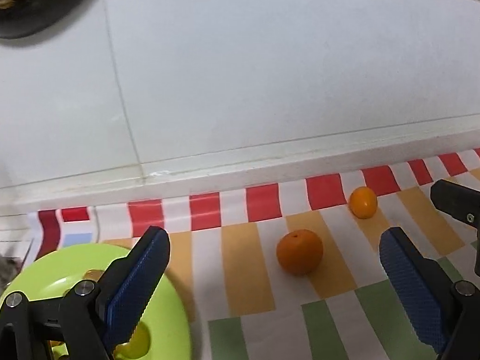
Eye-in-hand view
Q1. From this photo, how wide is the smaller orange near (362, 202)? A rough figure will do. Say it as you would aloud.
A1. Three centimetres.

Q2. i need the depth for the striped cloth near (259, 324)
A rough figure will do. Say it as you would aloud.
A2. Twenty centimetres.

